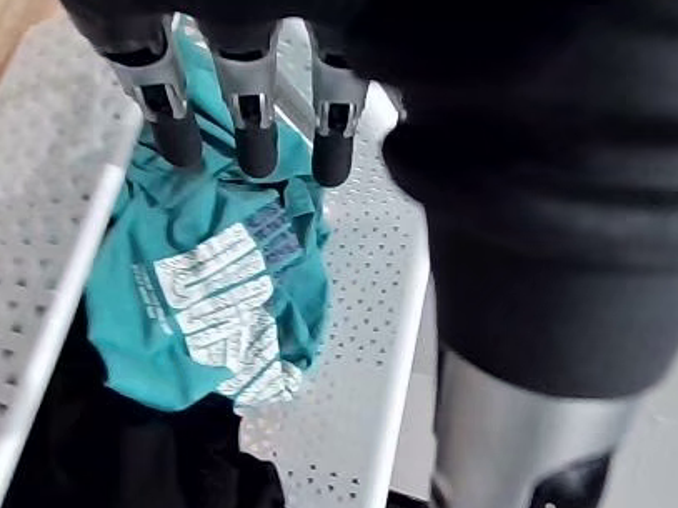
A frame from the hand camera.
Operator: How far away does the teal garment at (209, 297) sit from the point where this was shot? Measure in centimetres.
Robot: Looks like 26.6 centimetres.
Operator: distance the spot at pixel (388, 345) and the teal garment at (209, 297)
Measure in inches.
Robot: Just about 5.0 inches.
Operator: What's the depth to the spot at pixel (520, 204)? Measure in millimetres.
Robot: Around 57 millimetres.
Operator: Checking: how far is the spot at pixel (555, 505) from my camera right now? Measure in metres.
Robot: About 0.087 metres.
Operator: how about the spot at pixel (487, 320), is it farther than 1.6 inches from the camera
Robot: Yes.
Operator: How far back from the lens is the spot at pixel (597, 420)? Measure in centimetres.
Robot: Roughly 7.3 centimetres.
